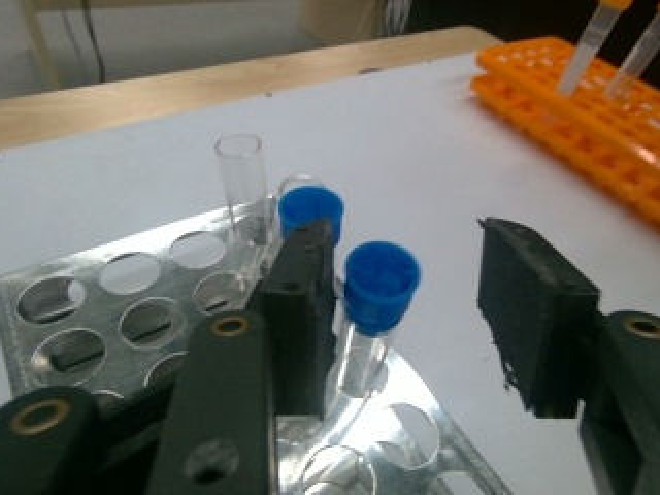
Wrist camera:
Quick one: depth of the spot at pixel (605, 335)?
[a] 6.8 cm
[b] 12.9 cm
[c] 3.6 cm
[a] 6.8 cm
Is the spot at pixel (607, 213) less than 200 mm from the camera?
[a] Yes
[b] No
[b] No
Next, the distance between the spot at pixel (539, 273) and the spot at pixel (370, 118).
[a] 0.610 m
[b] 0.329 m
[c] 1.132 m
[b] 0.329 m
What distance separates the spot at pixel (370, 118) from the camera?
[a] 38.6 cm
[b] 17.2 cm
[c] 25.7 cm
[a] 38.6 cm
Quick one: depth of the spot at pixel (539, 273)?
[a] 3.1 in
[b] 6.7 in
[a] 3.1 in
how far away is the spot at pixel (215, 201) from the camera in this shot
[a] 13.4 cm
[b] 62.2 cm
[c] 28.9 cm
[c] 28.9 cm
